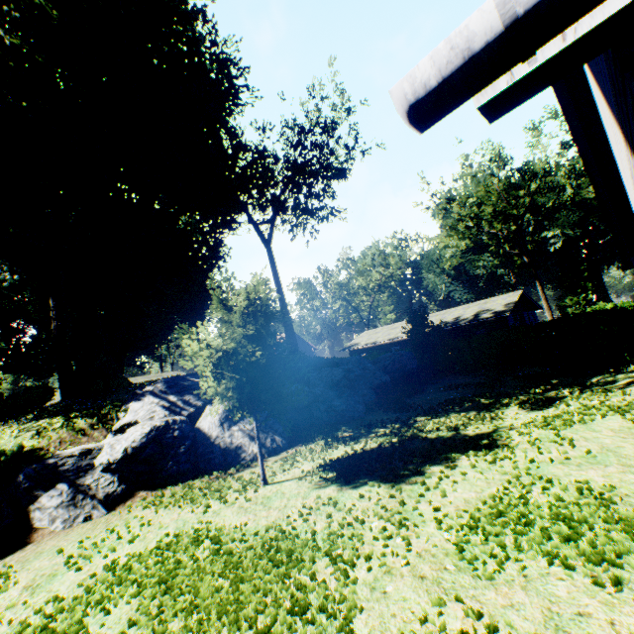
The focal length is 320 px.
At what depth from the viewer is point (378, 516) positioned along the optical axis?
4.81 meters

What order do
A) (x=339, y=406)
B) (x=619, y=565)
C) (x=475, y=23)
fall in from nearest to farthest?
(x=475, y=23), (x=619, y=565), (x=339, y=406)

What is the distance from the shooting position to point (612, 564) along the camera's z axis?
2826 millimetres

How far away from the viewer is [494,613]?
2770mm

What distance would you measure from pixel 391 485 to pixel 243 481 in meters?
3.74

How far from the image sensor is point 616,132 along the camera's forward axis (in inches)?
105

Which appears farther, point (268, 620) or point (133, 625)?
point (133, 625)

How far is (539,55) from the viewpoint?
113 centimetres

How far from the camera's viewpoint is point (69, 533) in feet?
21.9

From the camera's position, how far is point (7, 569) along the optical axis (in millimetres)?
5598

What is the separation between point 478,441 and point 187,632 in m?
6.51

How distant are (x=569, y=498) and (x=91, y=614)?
621cm

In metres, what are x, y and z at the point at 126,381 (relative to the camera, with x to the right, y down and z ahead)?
(-12.61, 4.29, 20.97)

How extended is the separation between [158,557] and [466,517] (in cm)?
470

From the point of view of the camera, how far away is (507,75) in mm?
1204

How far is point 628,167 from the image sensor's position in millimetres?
2791

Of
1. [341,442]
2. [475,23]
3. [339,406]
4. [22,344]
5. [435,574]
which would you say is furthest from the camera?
[22,344]

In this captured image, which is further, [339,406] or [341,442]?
[339,406]

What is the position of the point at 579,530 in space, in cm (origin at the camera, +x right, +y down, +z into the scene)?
(282, 230, 341)

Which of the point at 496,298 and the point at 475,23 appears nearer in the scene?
the point at 475,23

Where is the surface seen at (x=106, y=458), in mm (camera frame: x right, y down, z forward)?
(-5681, 3810, 8555)

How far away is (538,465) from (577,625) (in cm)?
329

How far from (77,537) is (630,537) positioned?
8.86 m
